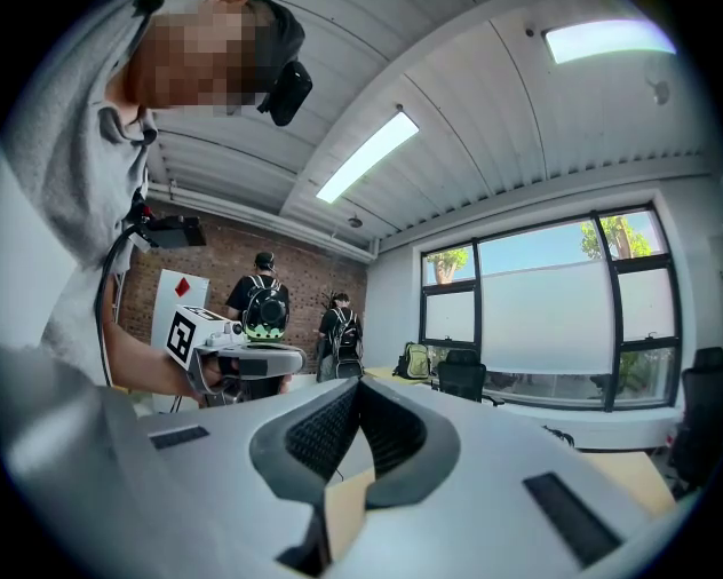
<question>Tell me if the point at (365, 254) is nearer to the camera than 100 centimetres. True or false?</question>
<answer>false</answer>
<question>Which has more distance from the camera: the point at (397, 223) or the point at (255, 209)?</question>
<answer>the point at (397, 223)</answer>
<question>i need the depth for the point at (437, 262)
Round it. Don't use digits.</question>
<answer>two hundred sixty-nine centimetres</answer>
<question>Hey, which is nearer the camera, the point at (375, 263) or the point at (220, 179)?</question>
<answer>the point at (220, 179)</answer>
